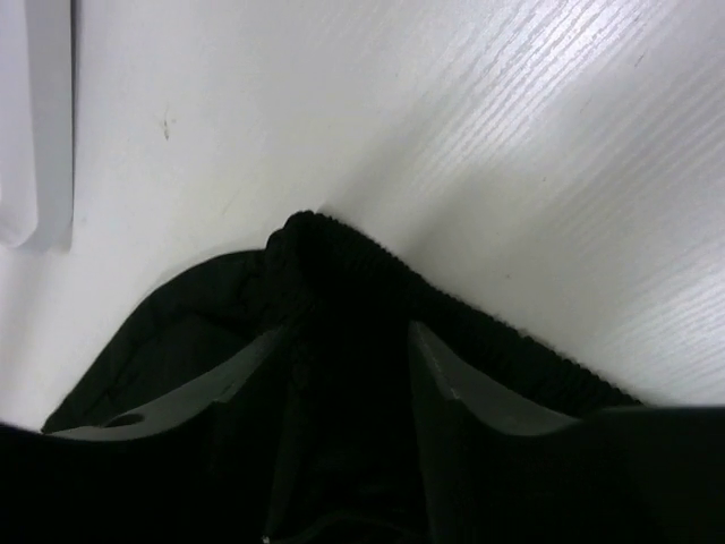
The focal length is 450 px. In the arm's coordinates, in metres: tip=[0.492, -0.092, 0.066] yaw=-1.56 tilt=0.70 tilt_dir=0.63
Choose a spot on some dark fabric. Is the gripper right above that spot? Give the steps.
Dark fabric: pixel (341, 481)
Going straight down, the gripper lands at: (380, 306)
Offset right in the image ~ -0.012 m
Offset up in the image ~ -0.077 m
Image right, in the arm's axes = (cos(yaw), sin(yaw)) = (cos(-1.56), sin(-1.56)) = (0.011, -1.000)
Image up, in the arm's axes = (-sin(yaw), cos(yaw)) = (1.000, 0.011)
Move = offset right * image right + offset up * image up = -0.012 * (0.011, -1.000) + (-0.077) * (1.000, 0.011) = (-0.077, 0.011) m
Target = tip + move = (0.492, -0.092) + (-0.077, 0.011) = (0.415, -0.081) m
Length of the move = sqrt((-0.077)**2 + 0.011**2) = 0.078 m
Lined up (within 0.02 m)? 0.078 >= 0.02, so no
